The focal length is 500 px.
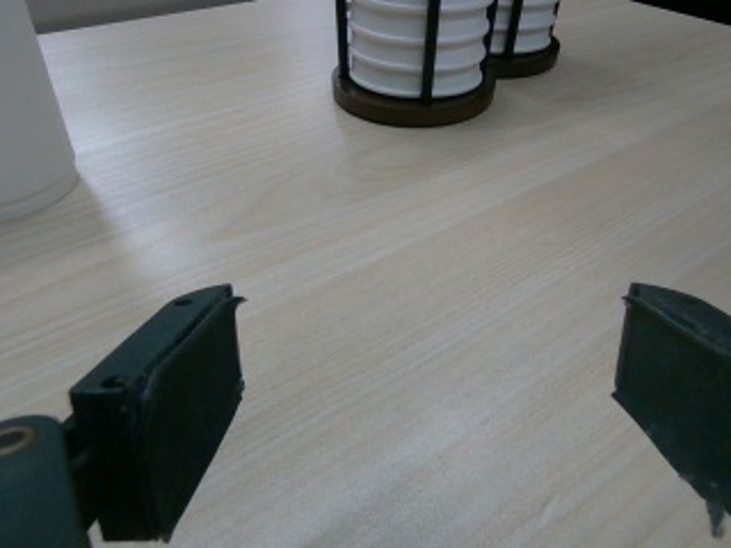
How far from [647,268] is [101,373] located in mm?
203

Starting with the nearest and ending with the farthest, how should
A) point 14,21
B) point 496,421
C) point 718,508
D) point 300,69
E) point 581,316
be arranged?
1. point 718,508
2. point 496,421
3. point 581,316
4. point 14,21
5. point 300,69

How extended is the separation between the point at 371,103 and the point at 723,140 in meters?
0.209

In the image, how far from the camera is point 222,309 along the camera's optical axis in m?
0.090

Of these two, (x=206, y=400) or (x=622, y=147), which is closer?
(x=206, y=400)

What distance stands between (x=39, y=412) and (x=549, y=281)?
0.183 m

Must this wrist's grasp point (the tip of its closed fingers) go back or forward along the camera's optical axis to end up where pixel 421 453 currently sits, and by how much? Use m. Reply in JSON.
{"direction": "forward", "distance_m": 0.031}

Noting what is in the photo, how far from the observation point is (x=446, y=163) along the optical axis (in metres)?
0.265

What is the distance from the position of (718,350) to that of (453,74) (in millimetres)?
251

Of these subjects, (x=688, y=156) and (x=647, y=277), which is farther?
(x=688, y=156)

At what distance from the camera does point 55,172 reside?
0.780 feet

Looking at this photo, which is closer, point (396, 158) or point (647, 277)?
point (647, 277)

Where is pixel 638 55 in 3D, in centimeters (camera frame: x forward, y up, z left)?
(38.1, 17.4, -21.7)

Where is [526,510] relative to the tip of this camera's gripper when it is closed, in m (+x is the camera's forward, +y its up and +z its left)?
(0.018, -0.056, -0.028)

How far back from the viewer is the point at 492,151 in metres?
0.273

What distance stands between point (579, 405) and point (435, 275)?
73 millimetres

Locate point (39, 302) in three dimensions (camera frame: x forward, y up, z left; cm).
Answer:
(19.2, -1.1, 12.3)

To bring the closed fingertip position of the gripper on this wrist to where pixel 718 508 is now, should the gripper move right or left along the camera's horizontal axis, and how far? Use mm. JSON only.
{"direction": "right", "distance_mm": 37}

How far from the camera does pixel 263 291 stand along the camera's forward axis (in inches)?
7.68

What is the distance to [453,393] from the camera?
0.159 m

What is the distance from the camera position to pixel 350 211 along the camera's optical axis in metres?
0.234

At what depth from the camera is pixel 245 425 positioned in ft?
0.498

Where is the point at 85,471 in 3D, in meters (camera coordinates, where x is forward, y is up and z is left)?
(0.065, -0.025, 0.036)

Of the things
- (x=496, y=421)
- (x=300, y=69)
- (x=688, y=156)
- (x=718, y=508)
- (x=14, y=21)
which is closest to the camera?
(x=718, y=508)

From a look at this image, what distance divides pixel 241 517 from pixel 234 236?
0.123 metres

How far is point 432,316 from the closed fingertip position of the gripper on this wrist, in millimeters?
72

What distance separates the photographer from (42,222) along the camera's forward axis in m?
0.231
